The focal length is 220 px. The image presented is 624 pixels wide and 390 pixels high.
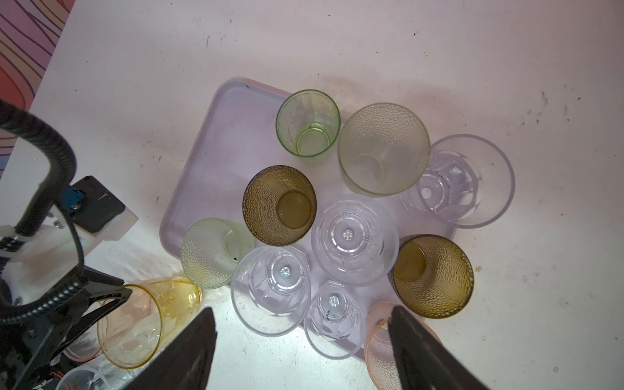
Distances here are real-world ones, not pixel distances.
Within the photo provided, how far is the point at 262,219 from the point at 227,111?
18.9 centimetres

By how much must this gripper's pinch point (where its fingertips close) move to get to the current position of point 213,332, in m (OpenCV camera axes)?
(-0.036, 0.001, -0.006)

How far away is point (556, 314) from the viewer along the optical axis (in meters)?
0.261

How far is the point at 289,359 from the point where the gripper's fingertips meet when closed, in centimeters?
26.1

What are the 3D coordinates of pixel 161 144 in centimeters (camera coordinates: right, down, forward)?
(-23.2, -7.8, 36.3)

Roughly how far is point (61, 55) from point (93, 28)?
79mm

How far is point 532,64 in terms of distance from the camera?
29.7 centimetres

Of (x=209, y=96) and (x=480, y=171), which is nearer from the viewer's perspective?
(x=480, y=171)

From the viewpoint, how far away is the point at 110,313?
0.842 ft

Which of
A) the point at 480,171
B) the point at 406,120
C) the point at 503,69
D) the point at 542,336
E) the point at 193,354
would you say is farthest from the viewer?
the point at 503,69

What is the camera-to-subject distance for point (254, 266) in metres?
0.246

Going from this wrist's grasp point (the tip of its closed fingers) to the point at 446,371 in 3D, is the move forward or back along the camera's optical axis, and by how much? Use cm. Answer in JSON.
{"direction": "back", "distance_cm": 3.2}

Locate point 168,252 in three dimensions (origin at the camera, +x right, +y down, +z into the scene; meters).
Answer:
(-0.207, 0.083, 0.341)

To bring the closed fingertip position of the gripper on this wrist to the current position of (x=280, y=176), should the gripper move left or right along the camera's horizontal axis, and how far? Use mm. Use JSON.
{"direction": "left", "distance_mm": 25}

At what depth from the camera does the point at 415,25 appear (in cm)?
32.4

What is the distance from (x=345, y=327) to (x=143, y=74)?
1.644 feet

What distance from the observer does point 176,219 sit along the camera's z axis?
1.132 feet

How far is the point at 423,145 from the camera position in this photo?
19.3 centimetres

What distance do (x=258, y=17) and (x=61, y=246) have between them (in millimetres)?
385

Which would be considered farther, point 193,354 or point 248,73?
point 248,73

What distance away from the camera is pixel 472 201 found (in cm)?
24.0

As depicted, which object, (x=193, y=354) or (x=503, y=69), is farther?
(x=503, y=69)

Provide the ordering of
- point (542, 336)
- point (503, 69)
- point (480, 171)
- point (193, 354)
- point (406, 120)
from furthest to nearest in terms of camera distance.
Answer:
point (503, 69) → point (542, 336) → point (480, 171) → point (406, 120) → point (193, 354)

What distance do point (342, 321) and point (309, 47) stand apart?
1.240 ft

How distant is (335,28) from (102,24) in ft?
1.432

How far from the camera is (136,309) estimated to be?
274 mm

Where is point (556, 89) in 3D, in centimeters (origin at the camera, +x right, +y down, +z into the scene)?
(33.9, -13.1, 29.0)
